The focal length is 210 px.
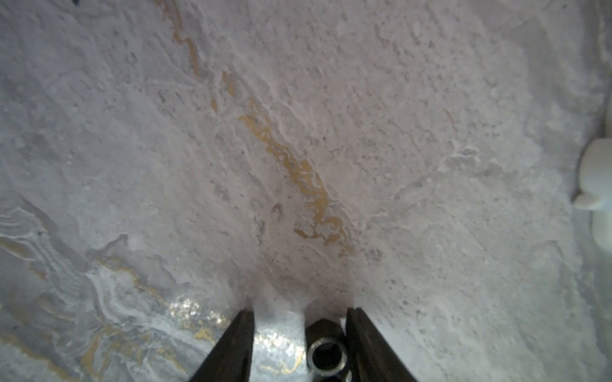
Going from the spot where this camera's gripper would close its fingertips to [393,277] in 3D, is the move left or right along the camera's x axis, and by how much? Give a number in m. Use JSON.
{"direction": "right", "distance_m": 0.042}

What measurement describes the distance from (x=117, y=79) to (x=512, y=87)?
0.158 m

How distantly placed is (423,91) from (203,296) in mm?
123

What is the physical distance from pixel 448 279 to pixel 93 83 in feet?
0.544

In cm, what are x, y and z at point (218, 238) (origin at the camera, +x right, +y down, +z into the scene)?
(-3.4, 1.7, 9.0)

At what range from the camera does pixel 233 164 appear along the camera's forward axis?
86mm

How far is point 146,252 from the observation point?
0.289 feet

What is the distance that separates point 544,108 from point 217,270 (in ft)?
0.512

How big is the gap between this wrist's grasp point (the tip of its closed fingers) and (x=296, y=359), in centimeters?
2.2

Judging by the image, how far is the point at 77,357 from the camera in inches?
3.61

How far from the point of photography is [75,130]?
0.264 feet

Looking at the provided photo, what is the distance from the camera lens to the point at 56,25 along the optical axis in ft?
0.248

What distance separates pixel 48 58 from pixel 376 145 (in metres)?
0.126

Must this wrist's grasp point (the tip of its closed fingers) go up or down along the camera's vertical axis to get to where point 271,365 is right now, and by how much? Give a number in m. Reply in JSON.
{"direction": "down", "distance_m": 0.024}

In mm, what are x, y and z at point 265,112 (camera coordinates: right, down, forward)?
(-14, -31, 85)

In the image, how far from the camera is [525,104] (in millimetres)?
92

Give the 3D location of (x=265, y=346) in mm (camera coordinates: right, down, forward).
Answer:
(-16, 64, 98)

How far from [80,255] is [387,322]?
5.33 inches

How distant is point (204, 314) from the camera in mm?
93

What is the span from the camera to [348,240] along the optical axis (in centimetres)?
9.4

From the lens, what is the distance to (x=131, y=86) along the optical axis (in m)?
0.080

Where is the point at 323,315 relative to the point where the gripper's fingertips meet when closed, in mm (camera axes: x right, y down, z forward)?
(10, 1, 3)
